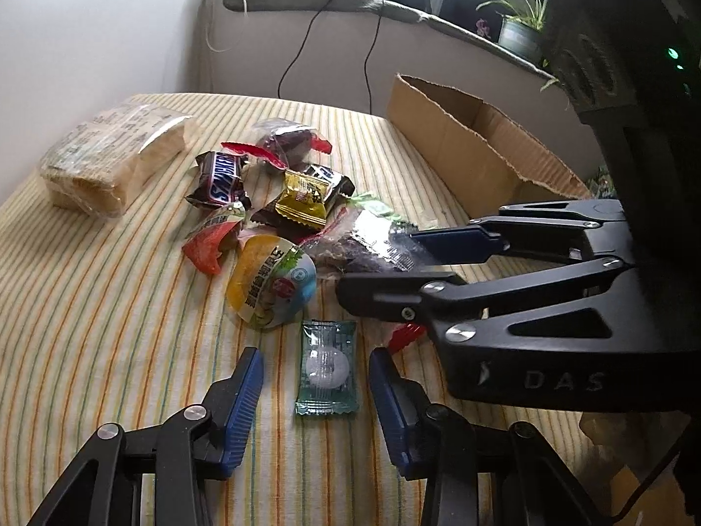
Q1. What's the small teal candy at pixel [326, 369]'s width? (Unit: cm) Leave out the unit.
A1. 2

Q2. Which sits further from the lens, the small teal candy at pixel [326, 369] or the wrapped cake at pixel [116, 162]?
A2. wrapped cake

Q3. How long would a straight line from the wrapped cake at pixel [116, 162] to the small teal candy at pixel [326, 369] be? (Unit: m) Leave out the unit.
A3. 0.17

